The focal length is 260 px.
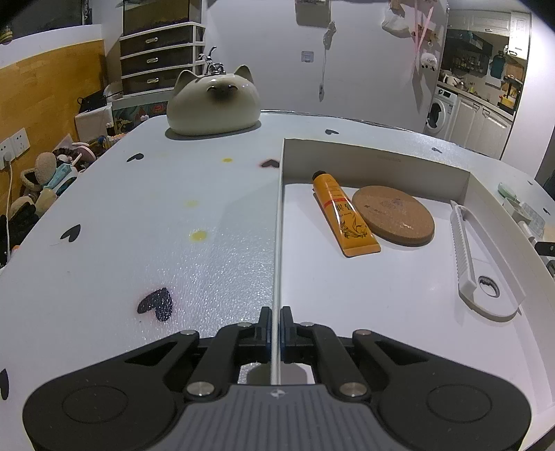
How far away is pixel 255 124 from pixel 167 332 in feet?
1.400

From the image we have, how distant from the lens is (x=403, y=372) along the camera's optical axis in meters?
0.061

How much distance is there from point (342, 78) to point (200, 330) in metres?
1.226

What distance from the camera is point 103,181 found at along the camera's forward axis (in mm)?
295

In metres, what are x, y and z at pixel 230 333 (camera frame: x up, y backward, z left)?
(-0.030, -0.093, 0.017)

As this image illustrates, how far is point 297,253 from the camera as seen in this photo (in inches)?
8.42

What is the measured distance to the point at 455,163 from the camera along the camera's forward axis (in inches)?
16.84

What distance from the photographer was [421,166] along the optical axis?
279 mm

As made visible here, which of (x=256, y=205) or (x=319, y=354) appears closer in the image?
(x=319, y=354)

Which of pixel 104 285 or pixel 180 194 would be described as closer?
pixel 104 285

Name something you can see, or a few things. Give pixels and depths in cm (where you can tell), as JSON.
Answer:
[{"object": "white shallow box", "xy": [282, 221]}, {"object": "round cork coaster", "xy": [393, 215], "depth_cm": 24.6}, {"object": "ceramic cat-shaped pot", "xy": [212, 103], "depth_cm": 36.4}, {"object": "orange tube", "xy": [343, 215], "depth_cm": 23.2}]

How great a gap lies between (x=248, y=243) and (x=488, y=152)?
2.457 m

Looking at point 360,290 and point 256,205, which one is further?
point 256,205

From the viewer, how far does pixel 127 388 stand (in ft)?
0.174

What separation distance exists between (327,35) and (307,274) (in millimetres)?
1174

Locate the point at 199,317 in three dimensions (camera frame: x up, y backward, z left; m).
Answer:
(-0.044, -0.168, 0.053)

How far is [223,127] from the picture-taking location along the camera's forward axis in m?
0.399

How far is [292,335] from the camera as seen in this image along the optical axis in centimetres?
10.1
